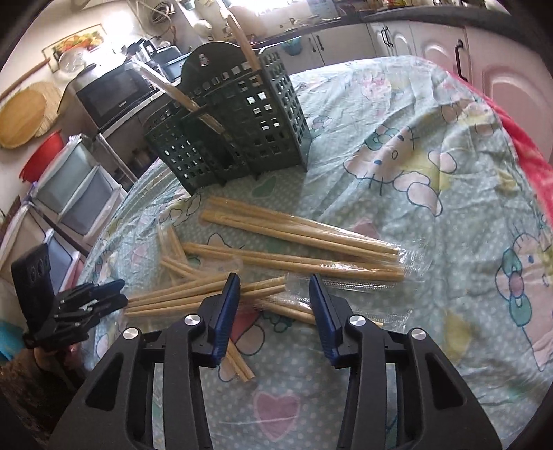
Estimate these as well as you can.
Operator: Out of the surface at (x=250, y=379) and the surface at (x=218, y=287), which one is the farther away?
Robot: surface at (x=218, y=287)
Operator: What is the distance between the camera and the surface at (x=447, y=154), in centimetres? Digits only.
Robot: 13.8
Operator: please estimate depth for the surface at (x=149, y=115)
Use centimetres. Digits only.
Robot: 123.0
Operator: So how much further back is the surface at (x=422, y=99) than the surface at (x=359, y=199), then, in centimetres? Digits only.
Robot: 4.5
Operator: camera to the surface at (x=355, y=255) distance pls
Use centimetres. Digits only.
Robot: 12.4
